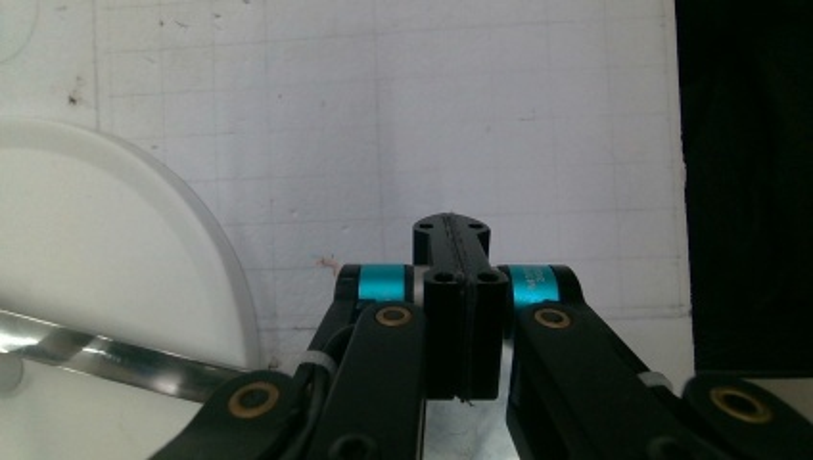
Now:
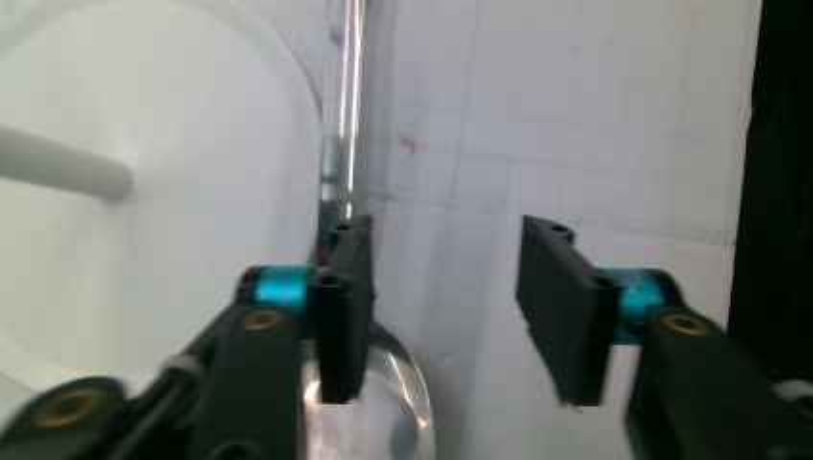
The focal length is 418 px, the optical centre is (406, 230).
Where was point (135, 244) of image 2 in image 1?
[42, 436]
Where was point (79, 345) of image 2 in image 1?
out of view
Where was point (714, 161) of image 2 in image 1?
[655, 230]
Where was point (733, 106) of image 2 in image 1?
[665, 167]
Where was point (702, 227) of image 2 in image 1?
[655, 303]
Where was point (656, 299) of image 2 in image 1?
on the gripper
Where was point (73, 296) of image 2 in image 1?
out of view
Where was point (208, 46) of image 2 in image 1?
[82, 197]
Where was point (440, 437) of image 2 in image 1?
out of view
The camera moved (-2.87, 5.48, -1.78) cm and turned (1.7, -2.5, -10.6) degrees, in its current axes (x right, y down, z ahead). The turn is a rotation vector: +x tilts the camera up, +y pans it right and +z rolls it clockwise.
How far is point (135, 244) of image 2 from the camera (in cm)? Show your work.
Match in image 1: (42, 436)
Lens distortion: small
Corrected for the turn = (42, 436) rotated by (-1.7, 2.5, 10.6) degrees = (37, 376)
Shift in y = 376 - 244 = 132 px
Pixels from centre = 376 - 230 = 146 px
Depth = (focal length · move down - pixels from centre · move ahead) / shift = (418 · 5.48 - 146 · (-1.78)) / 132 = (2290.64 - (-259.88)) / 132 = 2550.52 / 132 = 19.3 cm
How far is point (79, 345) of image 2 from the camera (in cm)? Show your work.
Match in image 1: out of view, so can't triangulate
Depth ≈ 19.1 cm
